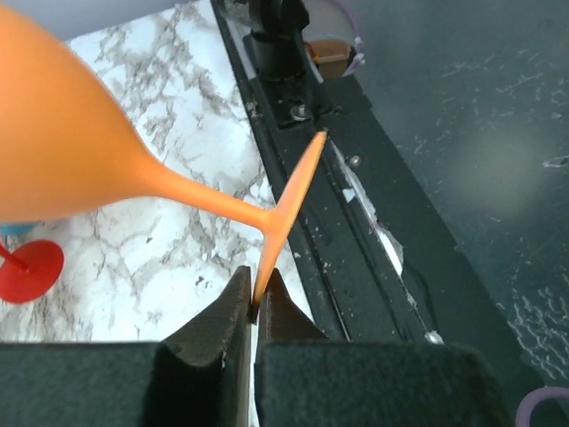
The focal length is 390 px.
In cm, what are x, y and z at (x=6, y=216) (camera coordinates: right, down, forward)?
(-9.3, 0.1, 12.7)

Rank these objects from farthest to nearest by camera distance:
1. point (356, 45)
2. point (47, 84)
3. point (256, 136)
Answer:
1. point (356, 45)
2. point (256, 136)
3. point (47, 84)

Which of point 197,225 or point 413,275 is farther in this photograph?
point 197,225

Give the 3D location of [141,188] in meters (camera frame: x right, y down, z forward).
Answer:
(-0.052, -0.009, 0.141)

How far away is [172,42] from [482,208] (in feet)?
1.662

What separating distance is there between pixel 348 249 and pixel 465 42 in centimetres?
33.9

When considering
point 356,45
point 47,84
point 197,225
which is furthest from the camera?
point 356,45

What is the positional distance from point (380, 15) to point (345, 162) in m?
0.280

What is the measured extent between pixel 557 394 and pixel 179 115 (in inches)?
18.91

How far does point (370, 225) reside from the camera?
38.2 centimetres

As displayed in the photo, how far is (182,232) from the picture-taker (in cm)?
40.6

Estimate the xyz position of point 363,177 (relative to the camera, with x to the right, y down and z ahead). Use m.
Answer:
(0.083, -0.037, 0.411)

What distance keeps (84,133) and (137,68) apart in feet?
1.715

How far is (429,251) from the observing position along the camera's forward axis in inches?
14.04

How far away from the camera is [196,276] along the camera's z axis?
375 millimetres

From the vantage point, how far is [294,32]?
426 mm

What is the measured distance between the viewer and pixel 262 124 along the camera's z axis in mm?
481

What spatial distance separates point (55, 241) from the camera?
0.422m

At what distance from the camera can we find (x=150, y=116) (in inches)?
20.34

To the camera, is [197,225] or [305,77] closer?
[197,225]

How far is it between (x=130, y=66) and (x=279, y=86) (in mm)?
253

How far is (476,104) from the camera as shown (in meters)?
0.450
